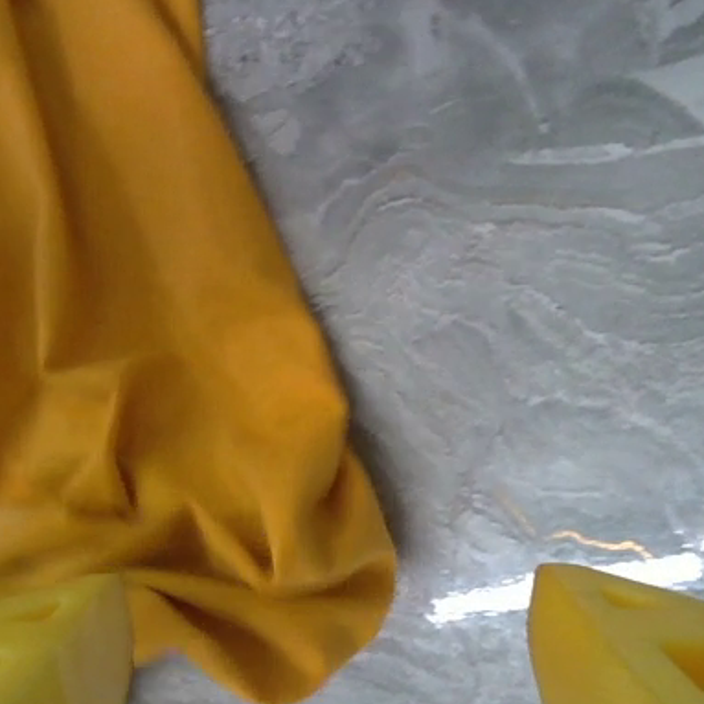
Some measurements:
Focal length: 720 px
Q1. How much more must the gripper move forward for its fingers to be level with the cloth located at column 8, row 228?
A1. Roughly 14.8 centimetres.

Q2. Which way should I jog the tool to line it up with the cloth located at column 8, row 228, left or right?
A2. Left.

Q3. Along the hand's up/down axis, how far is the cloth located at column 8, row 228 from the gripper's pointing line?
A3. Up by 0.5 centimetres.

